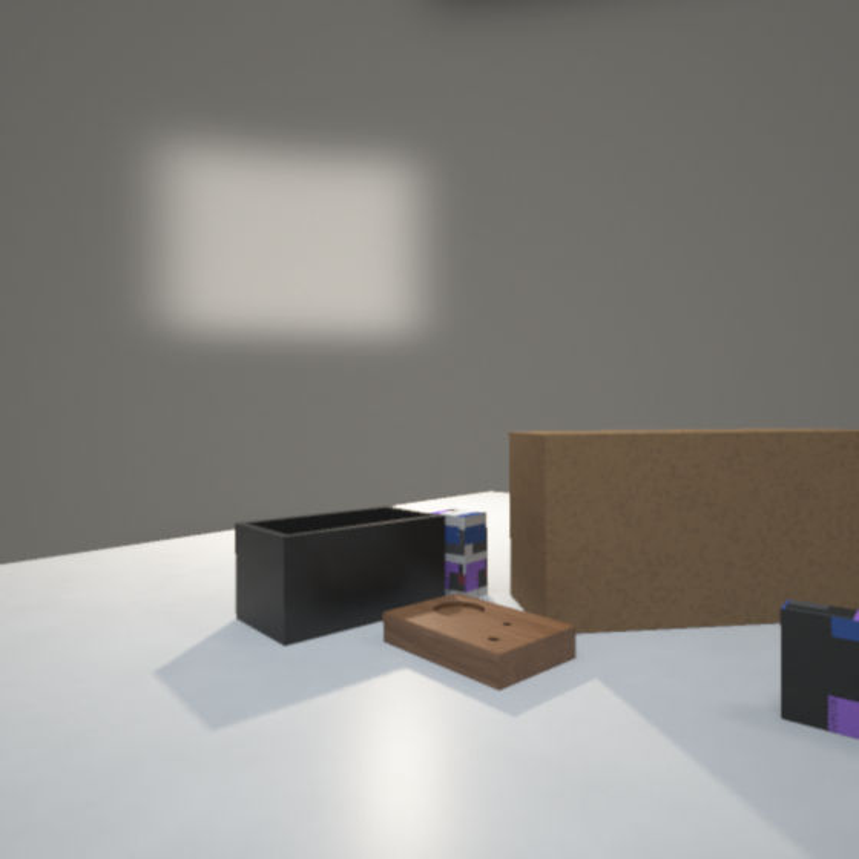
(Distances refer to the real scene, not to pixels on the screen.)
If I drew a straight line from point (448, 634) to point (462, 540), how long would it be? 13.6 centimeters
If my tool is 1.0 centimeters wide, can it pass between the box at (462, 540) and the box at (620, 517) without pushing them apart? Yes
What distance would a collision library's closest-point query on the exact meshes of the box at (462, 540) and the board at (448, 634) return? 4.2 centimeters
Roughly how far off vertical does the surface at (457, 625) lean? 87 degrees
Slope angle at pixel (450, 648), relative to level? 90 degrees
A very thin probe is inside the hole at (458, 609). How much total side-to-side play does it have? 3.4 centimeters
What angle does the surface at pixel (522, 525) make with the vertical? 0 degrees
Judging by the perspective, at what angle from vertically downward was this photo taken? 89 degrees
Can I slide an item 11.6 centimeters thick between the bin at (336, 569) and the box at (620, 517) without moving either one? No
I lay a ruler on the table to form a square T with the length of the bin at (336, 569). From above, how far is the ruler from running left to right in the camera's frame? 50 degrees
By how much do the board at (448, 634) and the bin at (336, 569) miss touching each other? 3.3 centimeters
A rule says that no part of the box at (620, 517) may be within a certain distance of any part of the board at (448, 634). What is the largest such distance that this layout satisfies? 1.8 centimeters
